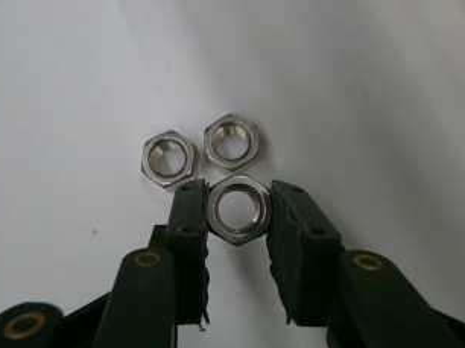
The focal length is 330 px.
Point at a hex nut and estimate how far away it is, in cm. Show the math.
Pixel: (237, 183)
Edges: (239, 175), (239, 245)
Apparent size = 245 - 175 = 70 px
Physical size ~ 2.1 cm
Depth = focal length * physical size / apparent size = 330 * 2.1 / 70 = 9.9 cm
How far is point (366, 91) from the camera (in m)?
0.13
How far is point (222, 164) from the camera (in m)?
0.13
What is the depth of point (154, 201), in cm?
13.3
